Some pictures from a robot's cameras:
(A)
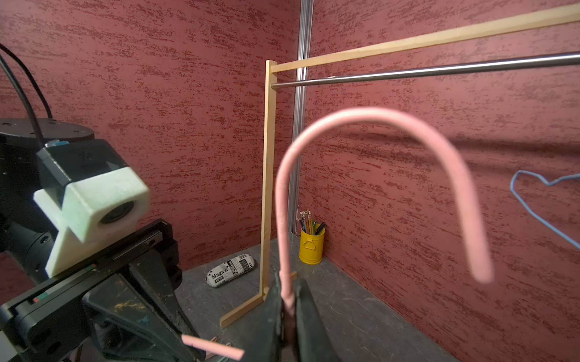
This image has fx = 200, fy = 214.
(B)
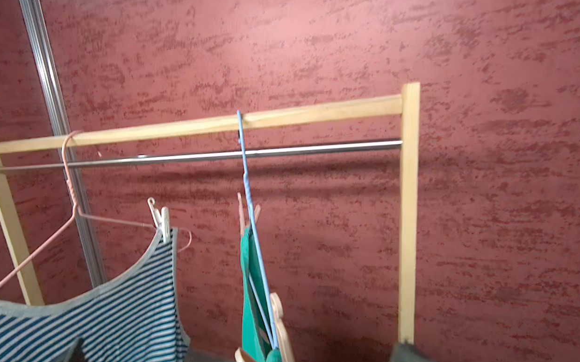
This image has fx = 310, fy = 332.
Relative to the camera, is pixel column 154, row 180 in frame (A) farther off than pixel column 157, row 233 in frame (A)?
yes
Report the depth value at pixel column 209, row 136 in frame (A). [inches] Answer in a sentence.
From the lens, pixel column 209, row 136 in frame (A) is about 27.0 inches away.
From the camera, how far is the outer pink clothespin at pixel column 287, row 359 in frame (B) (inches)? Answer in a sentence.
The estimated depth of the outer pink clothespin at pixel column 287, row 359 in frame (B) from the camera is 7.4 inches.
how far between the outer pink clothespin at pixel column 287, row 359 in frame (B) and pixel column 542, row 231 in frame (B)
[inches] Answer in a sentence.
Going straight from the outer pink clothespin at pixel column 287, row 359 in frame (B) to pixel column 542, row 231 in frame (B) covers 19.9 inches.
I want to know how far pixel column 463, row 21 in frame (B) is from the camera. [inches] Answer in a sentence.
Looking through the camera, pixel column 463, row 21 in frame (B) is about 19.3 inches away.
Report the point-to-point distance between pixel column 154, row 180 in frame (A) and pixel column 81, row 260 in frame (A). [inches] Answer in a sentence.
The distance separating pixel column 154, row 180 in frame (A) and pixel column 81, row 260 in frame (A) is roughly 21.4 inches.
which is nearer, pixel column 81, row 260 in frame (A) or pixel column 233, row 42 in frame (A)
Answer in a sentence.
When pixel column 81, row 260 in frame (A) and pixel column 233, row 42 in frame (A) are compared by distance to the camera, the closer is pixel column 81, row 260 in frame (A).
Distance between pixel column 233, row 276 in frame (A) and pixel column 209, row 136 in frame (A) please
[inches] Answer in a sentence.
distance from pixel column 233, row 276 in frame (A) to pixel column 209, row 136 in frame (A) is roughly 17.2 inches
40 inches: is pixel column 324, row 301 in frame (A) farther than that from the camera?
no
